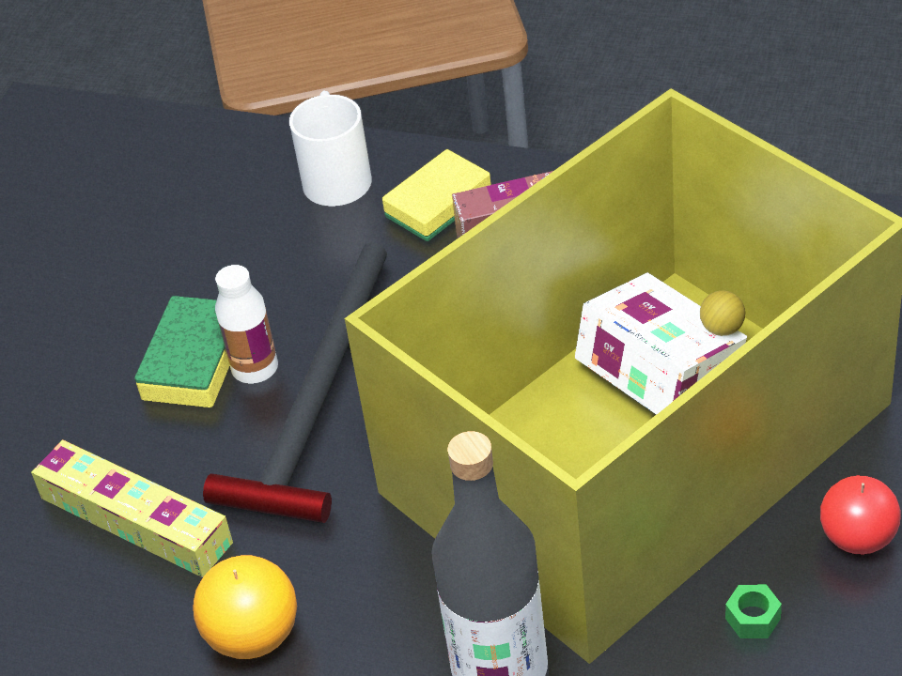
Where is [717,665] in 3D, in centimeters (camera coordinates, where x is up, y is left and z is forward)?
(-26.1, -21.3, 154.3)

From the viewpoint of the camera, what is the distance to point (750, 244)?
68.02 inches

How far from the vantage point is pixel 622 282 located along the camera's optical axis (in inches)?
70.53

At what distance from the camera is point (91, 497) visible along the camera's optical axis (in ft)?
5.504

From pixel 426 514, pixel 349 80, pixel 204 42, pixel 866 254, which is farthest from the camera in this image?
pixel 204 42

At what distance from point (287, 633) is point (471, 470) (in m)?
0.324

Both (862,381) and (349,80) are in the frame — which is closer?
(862,381)

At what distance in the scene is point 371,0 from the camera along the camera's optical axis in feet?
9.243

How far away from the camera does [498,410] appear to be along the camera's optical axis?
1.749m

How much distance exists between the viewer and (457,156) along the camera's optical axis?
1962 millimetres

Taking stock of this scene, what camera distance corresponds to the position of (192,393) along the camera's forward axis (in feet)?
5.835

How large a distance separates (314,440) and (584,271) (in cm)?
28.8

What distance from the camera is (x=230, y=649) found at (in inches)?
61.07

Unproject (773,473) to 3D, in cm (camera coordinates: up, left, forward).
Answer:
(-11.4, -27.0, 161.7)

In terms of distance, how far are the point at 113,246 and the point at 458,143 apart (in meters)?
0.371

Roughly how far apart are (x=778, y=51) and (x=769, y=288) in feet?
5.637

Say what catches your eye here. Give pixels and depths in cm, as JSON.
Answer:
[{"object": "ball", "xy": [722, 313], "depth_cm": 167.3}, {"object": "hammer", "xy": [303, 416], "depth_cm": 173.8}]

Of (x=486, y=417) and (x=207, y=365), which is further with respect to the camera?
(x=207, y=365)
